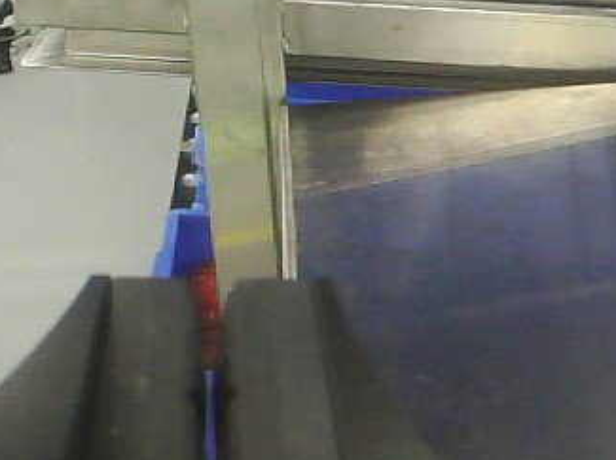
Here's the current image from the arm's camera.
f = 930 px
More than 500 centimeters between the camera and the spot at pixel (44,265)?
No
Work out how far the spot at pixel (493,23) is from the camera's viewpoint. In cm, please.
I'd say 65.1 centimeters.
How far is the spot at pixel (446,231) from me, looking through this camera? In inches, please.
Roughly 18.5 inches from the viewpoint.
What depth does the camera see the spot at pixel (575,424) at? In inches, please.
Approximately 13.2 inches.
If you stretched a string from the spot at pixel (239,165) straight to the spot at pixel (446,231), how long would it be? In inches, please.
Close to 8.8 inches.
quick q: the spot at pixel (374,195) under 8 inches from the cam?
No
